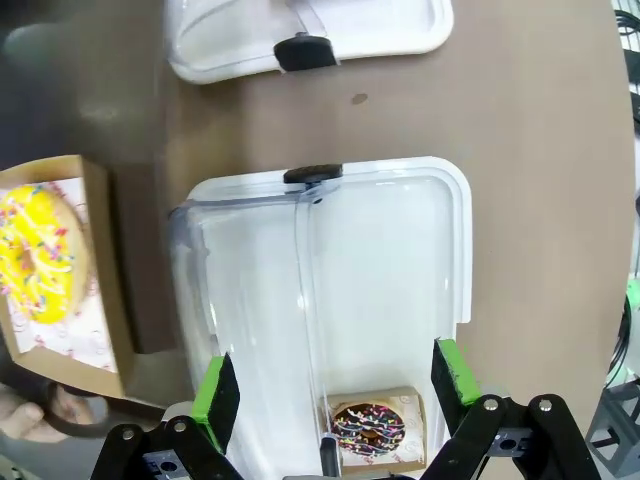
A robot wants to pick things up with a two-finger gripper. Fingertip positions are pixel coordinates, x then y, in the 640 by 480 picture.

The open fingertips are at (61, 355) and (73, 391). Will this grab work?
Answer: Yes

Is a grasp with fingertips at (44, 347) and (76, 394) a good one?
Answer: No

